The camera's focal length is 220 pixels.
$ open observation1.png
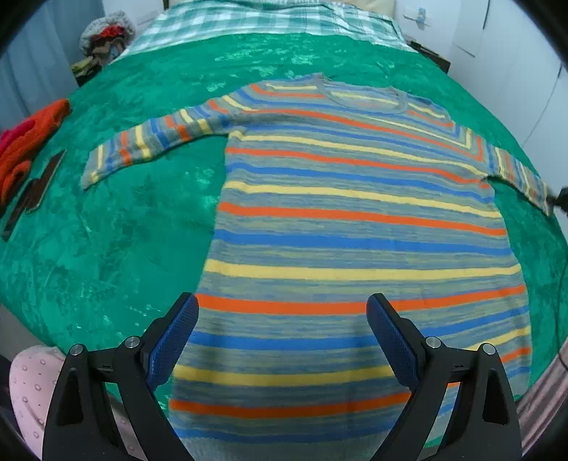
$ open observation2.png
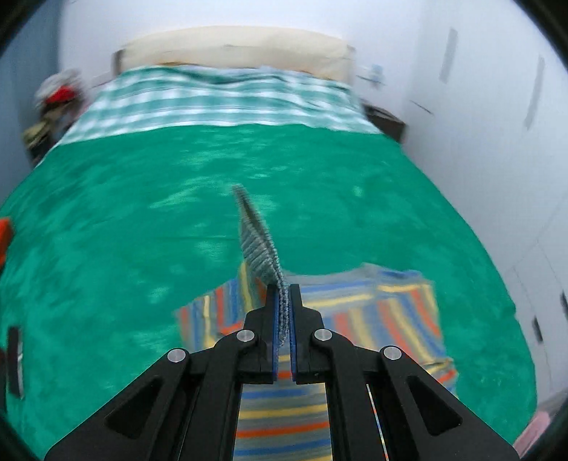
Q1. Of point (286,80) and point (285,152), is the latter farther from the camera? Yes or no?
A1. no

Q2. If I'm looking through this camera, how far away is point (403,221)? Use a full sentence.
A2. The distance from the camera to point (403,221) is 45.8 cm.

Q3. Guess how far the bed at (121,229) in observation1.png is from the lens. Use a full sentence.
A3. The bed at (121,229) in observation1.png is at a depth of 18.2 cm.

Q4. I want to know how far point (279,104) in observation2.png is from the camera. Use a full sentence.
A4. In camera coordinates, point (279,104) in observation2.png has a depth of 97.8 cm.

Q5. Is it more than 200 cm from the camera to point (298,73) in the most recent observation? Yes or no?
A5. no

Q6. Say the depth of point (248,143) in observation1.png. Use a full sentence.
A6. Relative to the camera, point (248,143) in observation1.png sits at a depth of 23.7 cm.

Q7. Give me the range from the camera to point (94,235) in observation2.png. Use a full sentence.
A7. Point (94,235) in observation2.png lies at roughly 33.2 cm from the camera.

